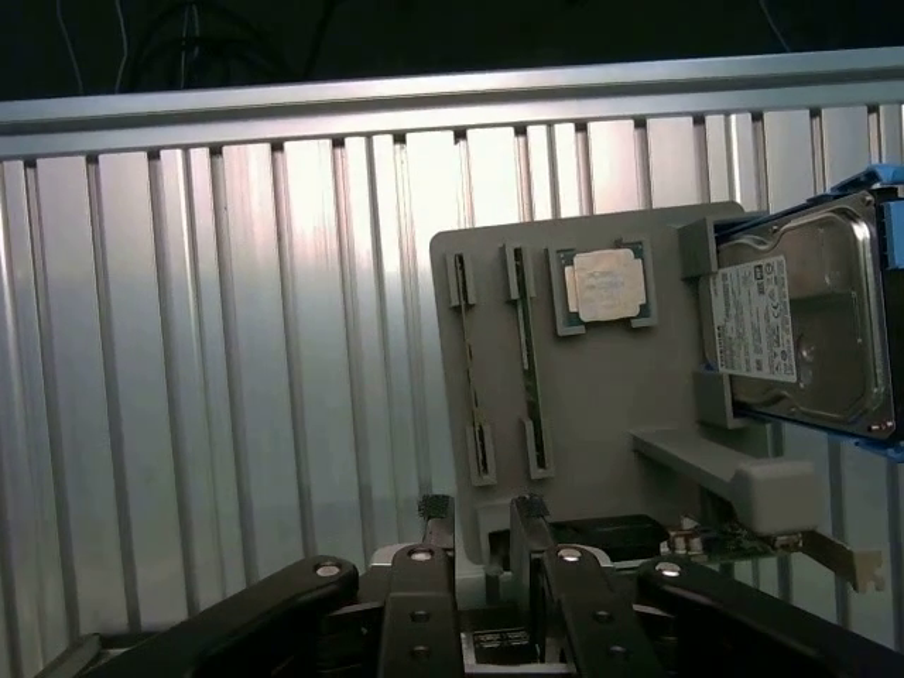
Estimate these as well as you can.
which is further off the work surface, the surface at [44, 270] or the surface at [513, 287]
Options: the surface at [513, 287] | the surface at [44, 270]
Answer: the surface at [513, 287]
